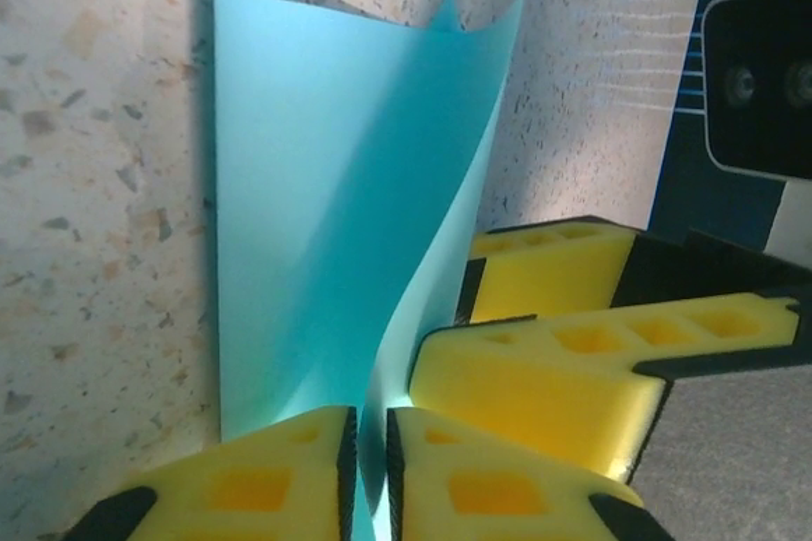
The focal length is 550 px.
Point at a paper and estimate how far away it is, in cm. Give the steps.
Position in the image: (357, 120)
Endpoints: (364, 464), (368, 18)
Span in pixels = √((368 − 364)² + (464 − 18)²) = 446 px
Actual span ≈ 7.9 cm
Depth = focal length × actual span / span in pixels = 550 × 7.9 / 446 = 9.7 cm
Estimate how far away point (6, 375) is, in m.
0.062
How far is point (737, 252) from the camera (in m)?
0.130
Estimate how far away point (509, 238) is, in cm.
14.9
